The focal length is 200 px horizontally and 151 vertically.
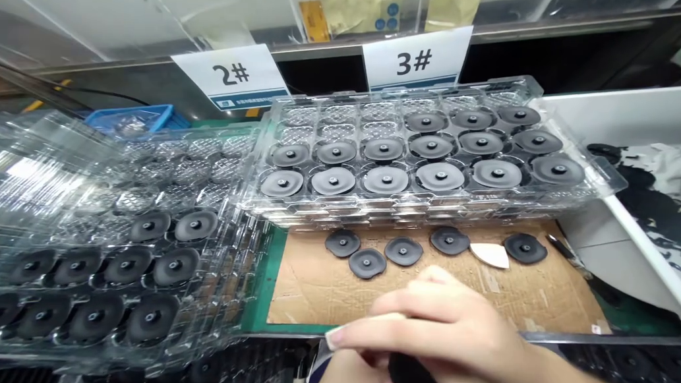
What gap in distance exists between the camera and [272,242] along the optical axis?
15.97 inches

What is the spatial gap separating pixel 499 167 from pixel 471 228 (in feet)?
0.54

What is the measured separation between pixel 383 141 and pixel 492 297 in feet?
1.21

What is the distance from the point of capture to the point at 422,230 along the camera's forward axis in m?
0.36

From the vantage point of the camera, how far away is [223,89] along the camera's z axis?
0.57 meters

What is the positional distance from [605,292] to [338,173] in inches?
18.36

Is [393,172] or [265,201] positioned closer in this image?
[393,172]

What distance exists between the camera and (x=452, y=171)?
269 mm

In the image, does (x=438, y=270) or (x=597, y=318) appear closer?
(x=438, y=270)

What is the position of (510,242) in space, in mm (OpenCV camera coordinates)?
(291, 114, 307)

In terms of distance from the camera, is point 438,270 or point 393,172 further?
point 393,172

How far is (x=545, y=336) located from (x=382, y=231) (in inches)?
12.18

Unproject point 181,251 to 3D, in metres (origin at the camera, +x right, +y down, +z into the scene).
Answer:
(-0.216, 0.112, 0.297)

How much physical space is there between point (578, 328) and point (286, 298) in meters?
0.44

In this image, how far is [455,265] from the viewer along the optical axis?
0.31m

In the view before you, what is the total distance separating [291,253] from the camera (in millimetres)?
383

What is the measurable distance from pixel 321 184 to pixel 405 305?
22.5 centimetres

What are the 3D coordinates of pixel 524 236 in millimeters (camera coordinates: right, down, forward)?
(318, 103, 309)

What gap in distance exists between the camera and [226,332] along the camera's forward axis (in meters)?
0.28

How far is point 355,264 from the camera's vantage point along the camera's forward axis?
0.33 metres

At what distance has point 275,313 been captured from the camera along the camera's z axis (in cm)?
31.4
